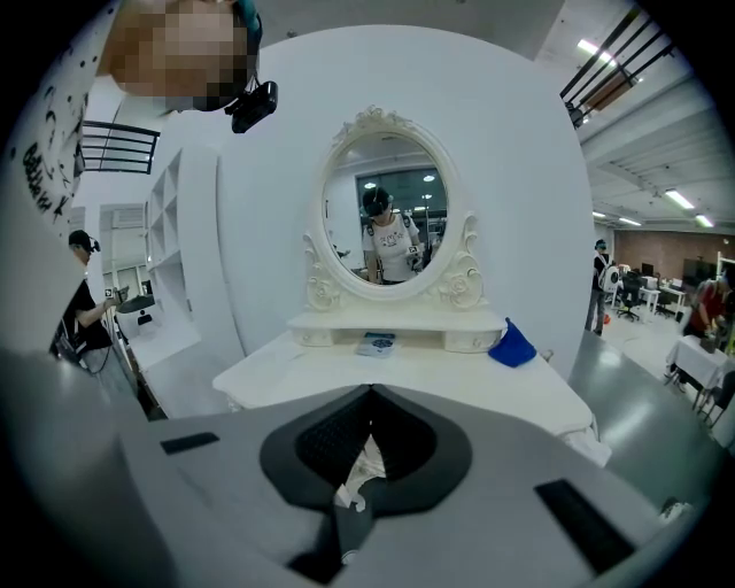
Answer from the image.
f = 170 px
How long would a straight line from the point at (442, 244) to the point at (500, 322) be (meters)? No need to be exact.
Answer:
0.31 meters
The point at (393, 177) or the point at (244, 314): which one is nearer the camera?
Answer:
The point at (393, 177)
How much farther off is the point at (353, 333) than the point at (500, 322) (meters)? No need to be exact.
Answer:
0.22 meters
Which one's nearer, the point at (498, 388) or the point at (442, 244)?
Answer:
The point at (498, 388)
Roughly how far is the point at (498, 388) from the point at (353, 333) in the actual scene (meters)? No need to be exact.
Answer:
0.51 meters
